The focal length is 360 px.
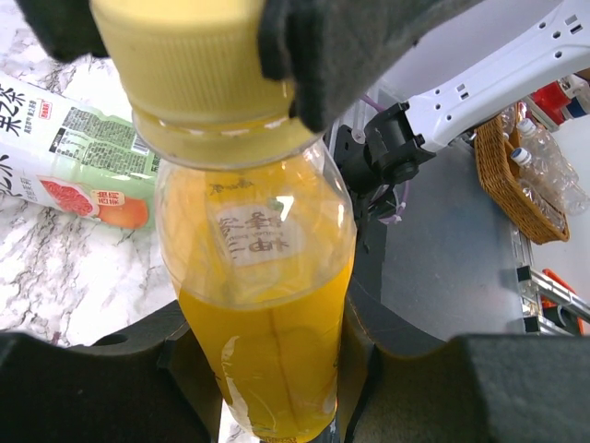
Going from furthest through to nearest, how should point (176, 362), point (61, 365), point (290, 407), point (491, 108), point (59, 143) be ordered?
point (491, 108), point (59, 143), point (290, 407), point (176, 362), point (61, 365)

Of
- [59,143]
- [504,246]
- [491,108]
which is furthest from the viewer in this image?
[504,246]

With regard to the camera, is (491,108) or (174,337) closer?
(174,337)

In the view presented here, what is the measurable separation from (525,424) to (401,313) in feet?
1.728

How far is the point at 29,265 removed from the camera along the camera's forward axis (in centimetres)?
30.3

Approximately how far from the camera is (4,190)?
0.956ft

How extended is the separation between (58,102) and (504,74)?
0.416m

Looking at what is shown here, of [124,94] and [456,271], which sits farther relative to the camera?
[456,271]

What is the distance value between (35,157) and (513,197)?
2.746 ft

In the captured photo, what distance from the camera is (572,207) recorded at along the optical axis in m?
0.855

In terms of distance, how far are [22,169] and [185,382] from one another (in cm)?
27.7

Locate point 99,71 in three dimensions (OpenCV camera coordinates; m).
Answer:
(-0.223, -0.173, 0.401)

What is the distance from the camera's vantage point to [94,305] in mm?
320

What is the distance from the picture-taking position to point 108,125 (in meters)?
0.307

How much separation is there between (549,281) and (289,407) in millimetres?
881

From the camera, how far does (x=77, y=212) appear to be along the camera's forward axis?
31.5 centimetres

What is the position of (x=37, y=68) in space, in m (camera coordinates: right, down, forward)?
(-0.266, -0.160, 0.365)

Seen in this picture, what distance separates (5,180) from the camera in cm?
27.7

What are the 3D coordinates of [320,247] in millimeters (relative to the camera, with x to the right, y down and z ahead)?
(5, 4, 74)

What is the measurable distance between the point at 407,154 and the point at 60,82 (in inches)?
15.33

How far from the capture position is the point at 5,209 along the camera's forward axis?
0.308 m

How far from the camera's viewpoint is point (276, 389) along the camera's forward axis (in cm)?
9.8

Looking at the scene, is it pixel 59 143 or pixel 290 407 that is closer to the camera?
pixel 290 407
